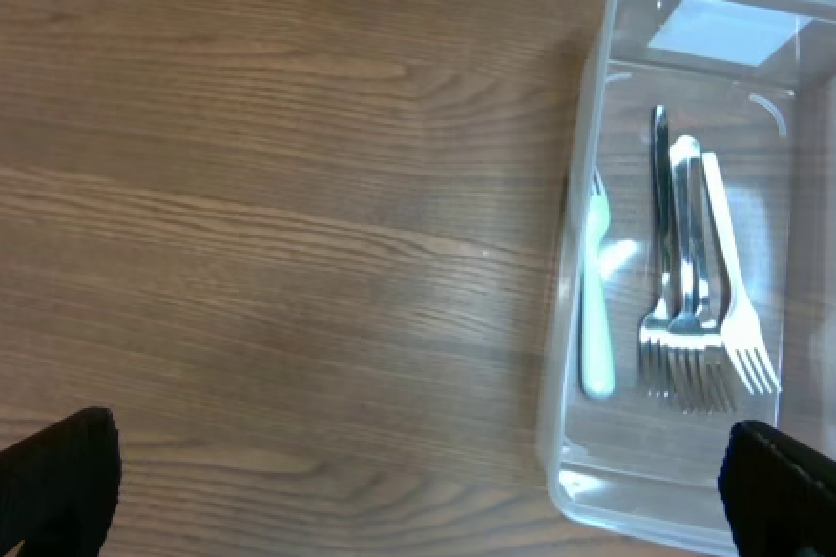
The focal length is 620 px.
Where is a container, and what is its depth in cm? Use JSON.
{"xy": [779, 73], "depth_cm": 44.3}
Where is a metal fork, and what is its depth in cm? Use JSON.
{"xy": [691, 342], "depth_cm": 41.5}
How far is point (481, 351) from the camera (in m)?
0.42
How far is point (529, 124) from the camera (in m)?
0.45
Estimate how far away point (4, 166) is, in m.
0.44
